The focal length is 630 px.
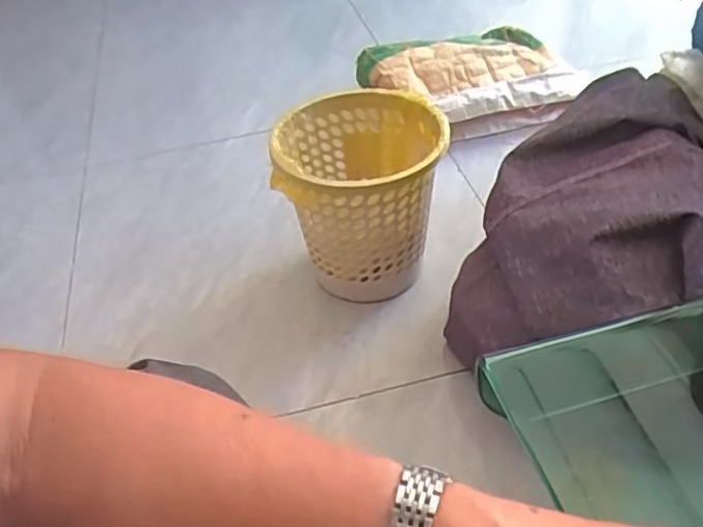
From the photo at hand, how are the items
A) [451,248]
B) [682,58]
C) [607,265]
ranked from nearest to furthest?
[607,265]
[682,58]
[451,248]

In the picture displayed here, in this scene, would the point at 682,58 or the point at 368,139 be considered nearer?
the point at 682,58

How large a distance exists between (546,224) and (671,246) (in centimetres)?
14.6

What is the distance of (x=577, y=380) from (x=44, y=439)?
376mm

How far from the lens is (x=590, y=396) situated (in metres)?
0.494

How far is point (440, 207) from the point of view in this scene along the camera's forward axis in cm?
125.7

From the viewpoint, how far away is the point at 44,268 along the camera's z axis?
1212mm

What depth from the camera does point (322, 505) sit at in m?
0.259

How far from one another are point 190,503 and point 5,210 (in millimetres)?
1344

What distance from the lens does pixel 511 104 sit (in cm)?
139.4

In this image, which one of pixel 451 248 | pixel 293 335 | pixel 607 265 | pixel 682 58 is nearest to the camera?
pixel 607 265

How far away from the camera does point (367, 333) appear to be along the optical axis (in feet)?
3.325

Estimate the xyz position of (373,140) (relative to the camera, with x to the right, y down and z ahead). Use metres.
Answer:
(0.037, -0.212, 1.087)

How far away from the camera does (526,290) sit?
0.775 metres

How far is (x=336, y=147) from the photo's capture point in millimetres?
1052

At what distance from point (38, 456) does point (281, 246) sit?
88.7cm

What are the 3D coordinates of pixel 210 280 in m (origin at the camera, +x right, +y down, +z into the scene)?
(-0.259, 0.031, 1.159)

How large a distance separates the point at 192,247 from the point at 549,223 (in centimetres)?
70.4

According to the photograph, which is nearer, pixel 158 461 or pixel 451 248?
pixel 158 461

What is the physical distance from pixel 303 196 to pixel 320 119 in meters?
0.182

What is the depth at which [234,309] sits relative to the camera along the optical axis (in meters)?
1.116

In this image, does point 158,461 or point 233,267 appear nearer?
point 158,461

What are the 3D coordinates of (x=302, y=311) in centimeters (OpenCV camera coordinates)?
(-8.3, 8.2, 107.7)
